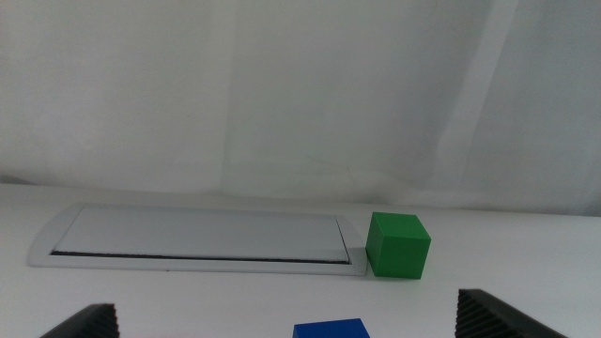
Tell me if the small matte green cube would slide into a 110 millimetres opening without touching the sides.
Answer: yes
